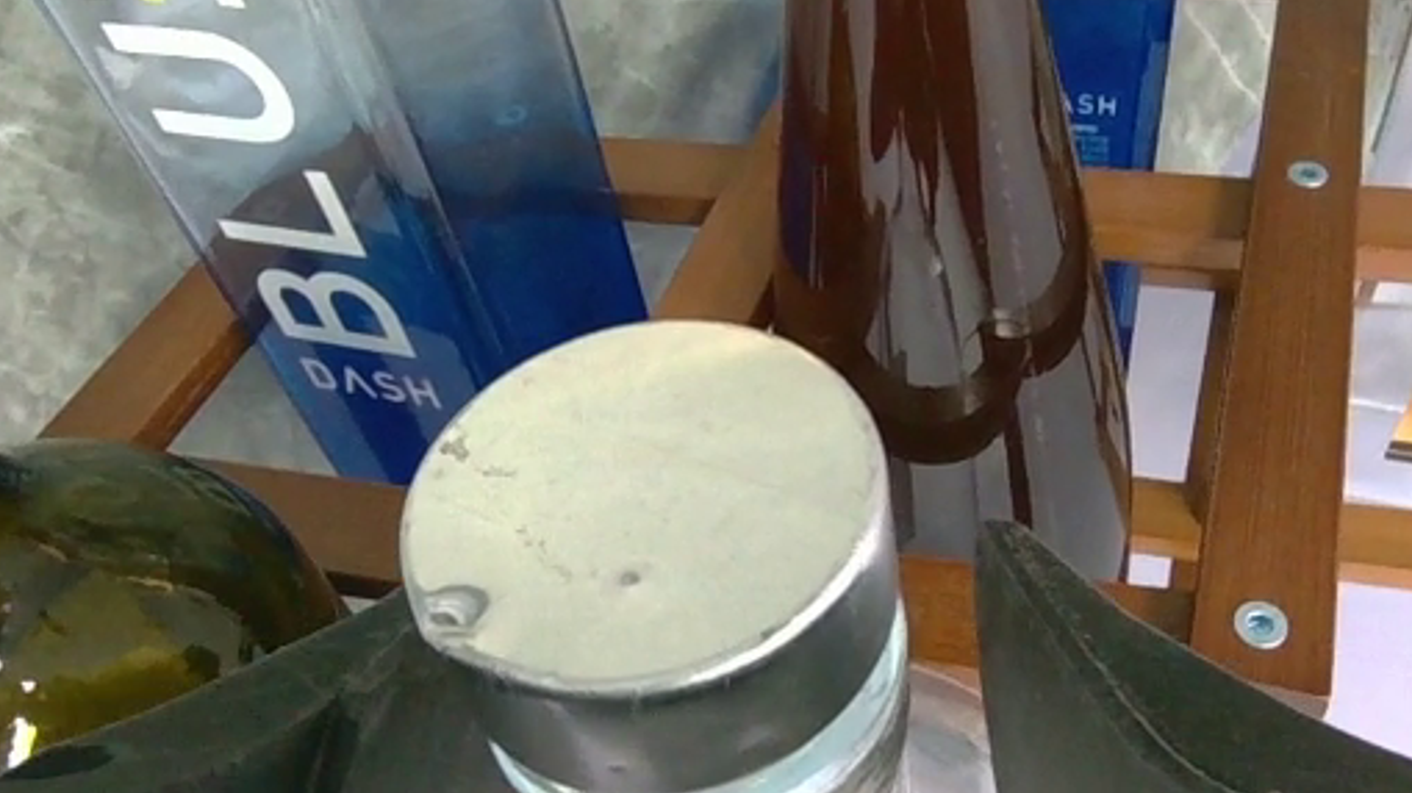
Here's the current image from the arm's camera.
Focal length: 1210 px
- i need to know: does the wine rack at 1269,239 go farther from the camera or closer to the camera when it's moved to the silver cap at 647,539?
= closer
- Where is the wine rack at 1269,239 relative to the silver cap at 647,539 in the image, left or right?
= right
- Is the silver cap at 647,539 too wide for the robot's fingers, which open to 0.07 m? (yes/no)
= No.
